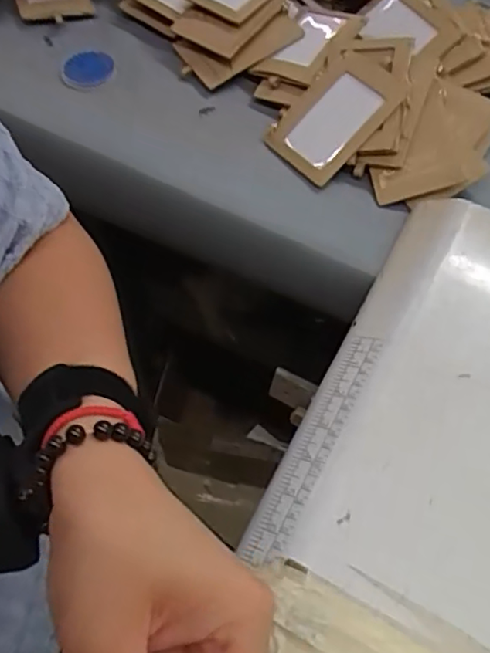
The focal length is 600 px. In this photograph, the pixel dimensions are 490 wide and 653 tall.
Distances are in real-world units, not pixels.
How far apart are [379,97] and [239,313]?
0.336 m

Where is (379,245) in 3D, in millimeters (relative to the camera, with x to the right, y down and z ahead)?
(112, -67, 503)

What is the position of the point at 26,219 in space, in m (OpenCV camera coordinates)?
(-0.121, -0.059, 0.331)

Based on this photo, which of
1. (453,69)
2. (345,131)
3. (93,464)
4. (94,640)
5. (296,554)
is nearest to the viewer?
(94,640)

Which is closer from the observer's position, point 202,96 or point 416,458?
point 416,458

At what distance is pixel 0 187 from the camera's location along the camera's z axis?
1.072 feet

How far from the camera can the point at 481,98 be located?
56.0cm

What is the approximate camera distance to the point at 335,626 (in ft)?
1.101

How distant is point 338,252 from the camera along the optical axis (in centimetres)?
49.8

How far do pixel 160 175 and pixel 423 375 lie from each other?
280mm

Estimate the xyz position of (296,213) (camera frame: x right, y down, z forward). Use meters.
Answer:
(0.044, -0.097, 0.518)

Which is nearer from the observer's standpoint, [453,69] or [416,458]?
[416,458]

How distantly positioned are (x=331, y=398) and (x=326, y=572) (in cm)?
11.2

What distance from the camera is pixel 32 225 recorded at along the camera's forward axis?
339mm

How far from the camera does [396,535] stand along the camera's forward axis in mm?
362

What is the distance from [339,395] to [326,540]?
0.319ft

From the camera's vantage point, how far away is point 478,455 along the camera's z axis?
0.387 m

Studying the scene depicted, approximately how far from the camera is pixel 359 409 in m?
0.401

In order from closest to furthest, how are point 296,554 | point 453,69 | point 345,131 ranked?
point 296,554
point 345,131
point 453,69

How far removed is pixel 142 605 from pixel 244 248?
373 mm

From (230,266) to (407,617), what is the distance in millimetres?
326

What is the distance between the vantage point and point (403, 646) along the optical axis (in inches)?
13.14

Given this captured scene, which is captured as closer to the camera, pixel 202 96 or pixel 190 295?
pixel 202 96
